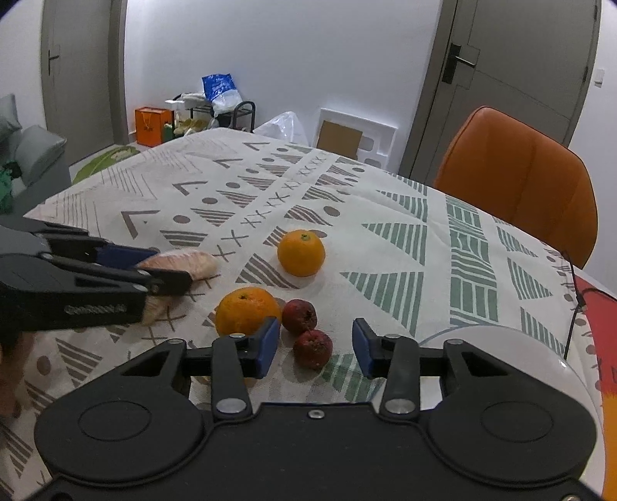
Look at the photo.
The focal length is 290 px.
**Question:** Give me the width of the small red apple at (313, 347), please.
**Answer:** That'd be about 2.4 cm.

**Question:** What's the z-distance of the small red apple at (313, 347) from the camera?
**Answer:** The camera is 16.8 cm from the small red apple at (313, 347).

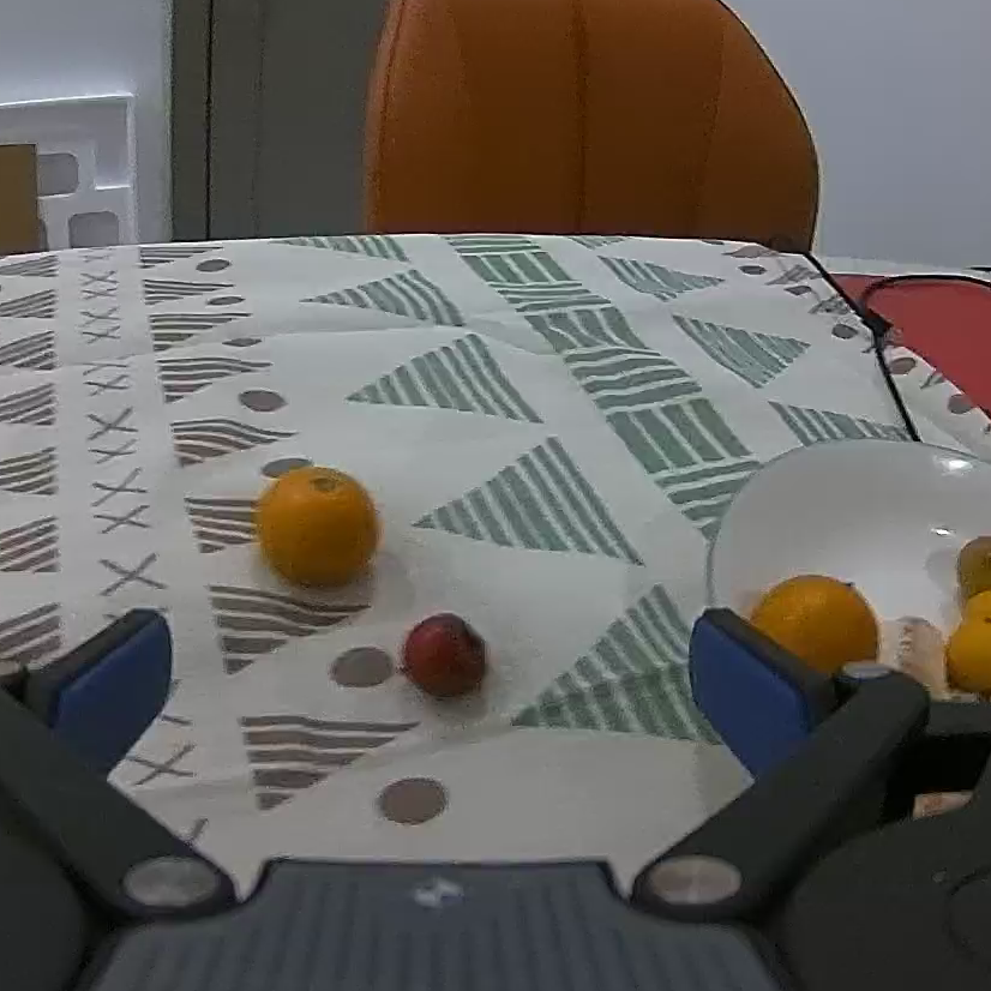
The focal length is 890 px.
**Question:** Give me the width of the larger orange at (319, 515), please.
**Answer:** That'd be about 3.8 cm.

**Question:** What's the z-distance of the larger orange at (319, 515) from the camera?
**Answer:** The camera is 26.8 cm from the larger orange at (319, 515).

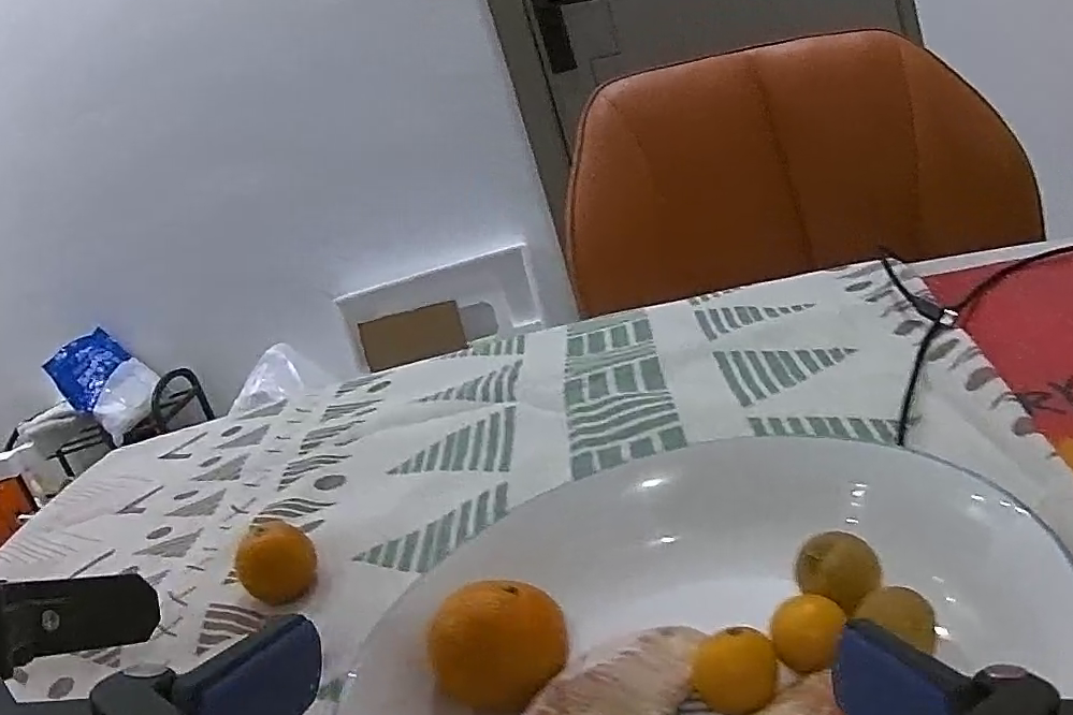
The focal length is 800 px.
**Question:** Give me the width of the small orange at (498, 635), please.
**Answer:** That'd be about 4.2 cm.

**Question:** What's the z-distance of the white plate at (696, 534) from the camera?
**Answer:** The camera is 27.5 cm from the white plate at (696, 534).

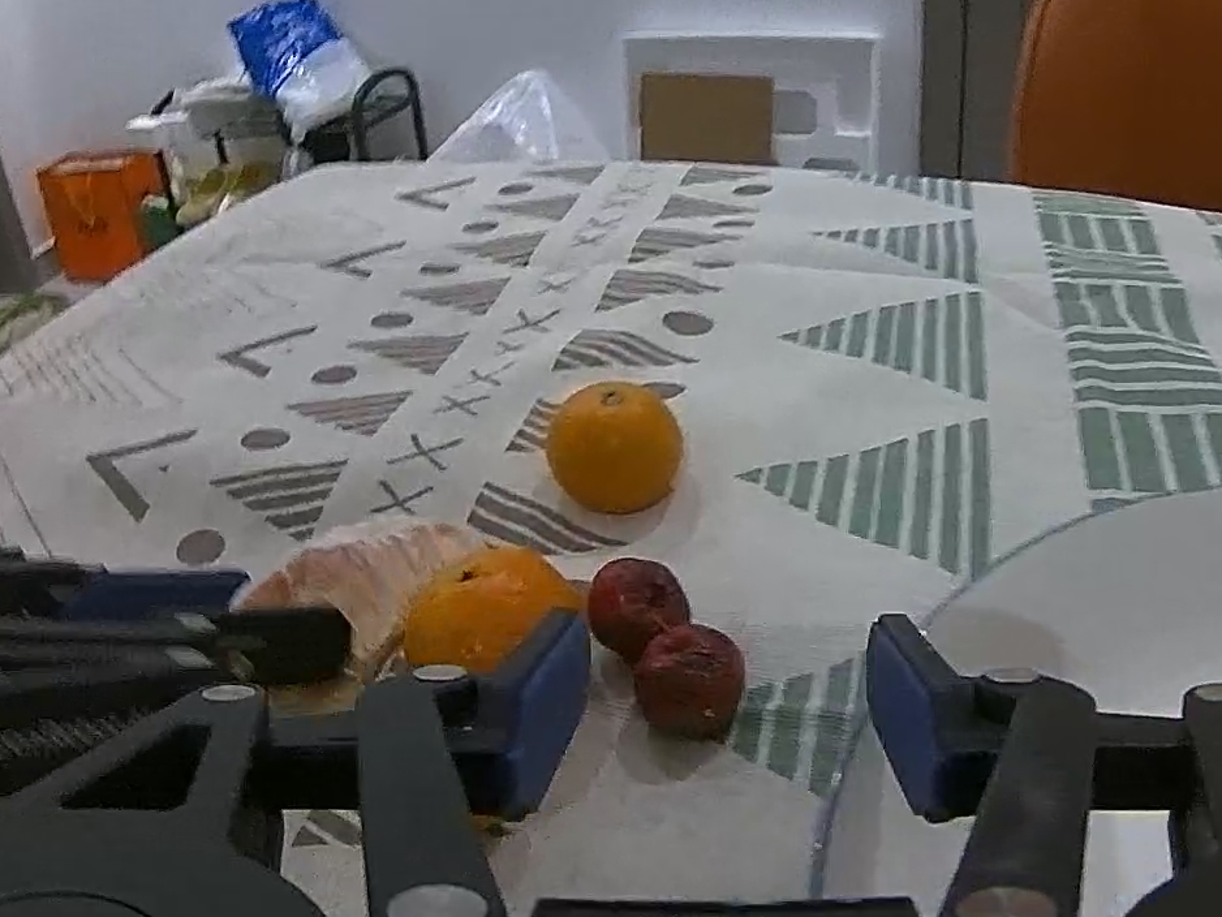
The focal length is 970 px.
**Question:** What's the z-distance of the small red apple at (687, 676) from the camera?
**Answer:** The camera is 20.3 cm from the small red apple at (687, 676).

